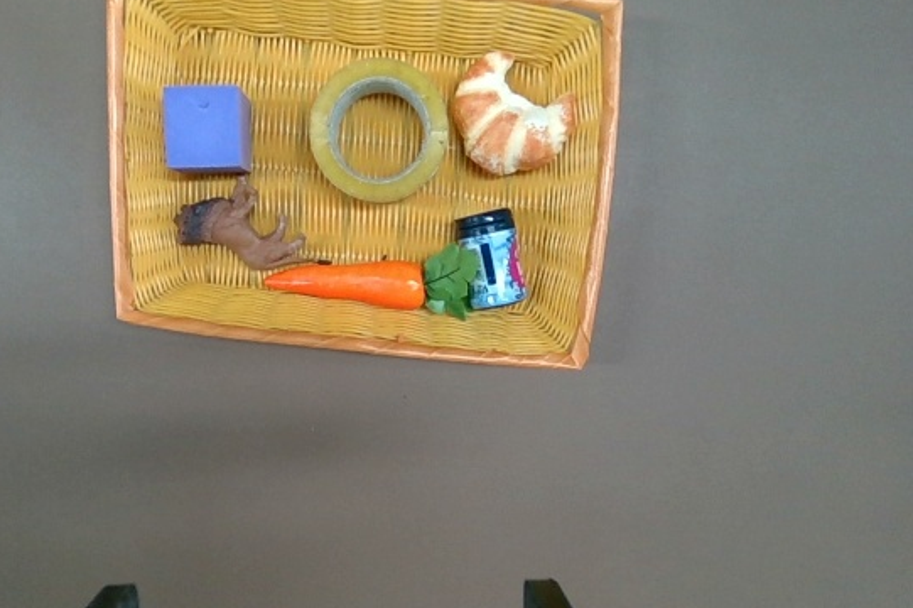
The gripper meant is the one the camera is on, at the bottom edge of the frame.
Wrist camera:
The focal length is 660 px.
Input: On which side, left or right, of the fingers is the tape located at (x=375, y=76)? Return JSON.
Output: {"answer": "right"}
Input: Is moving up or moving down in the wrist cam view what aims the gripper at the tape? Return JSON.
Output: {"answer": "up"}
